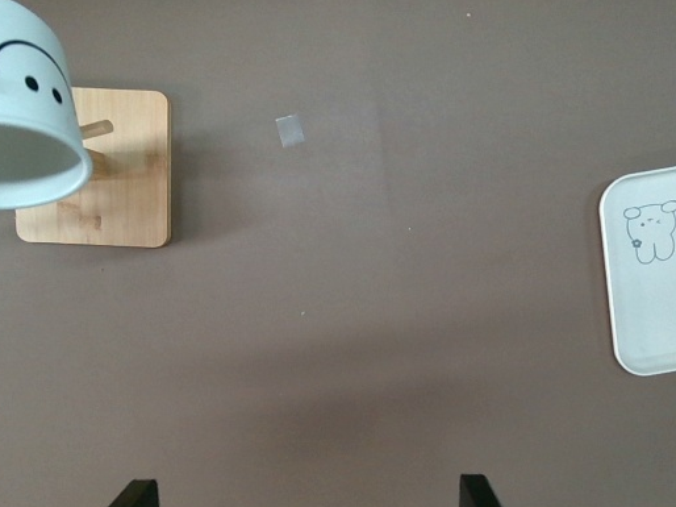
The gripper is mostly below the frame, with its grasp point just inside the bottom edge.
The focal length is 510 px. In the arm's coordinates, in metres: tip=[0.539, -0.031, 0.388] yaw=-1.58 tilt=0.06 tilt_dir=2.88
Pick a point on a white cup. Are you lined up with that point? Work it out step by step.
White cup: pixel (3, 86)
Where the gripper would land: (340, 300)
Offset right in the image ≈ -0.160 m
Offset up in the image ≈ 0.157 m
Image right, in the arm's axes = (cos(yaw), sin(yaw)) = (cos(-1.58), sin(-1.58)) = (-0.009, -1.000)
Image up, in the arm's axes = (-sin(yaw), cos(yaw)) = (1.000, -0.009)
Move = offset right × image right + offset up × image up = -0.160 × (-0.009, -1.000) + 0.157 × (1.000, -0.009) = (0.158, 0.159) m
New position = tip + move = (0.539, -0.031) + (0.158, 0.159) = (0.697, 0.128) m
Length of the move = √(0.158² + 0.159²) = 0.224 m
Lined up (within 0.02 m)? 0.224 ≥ 0.02, so no
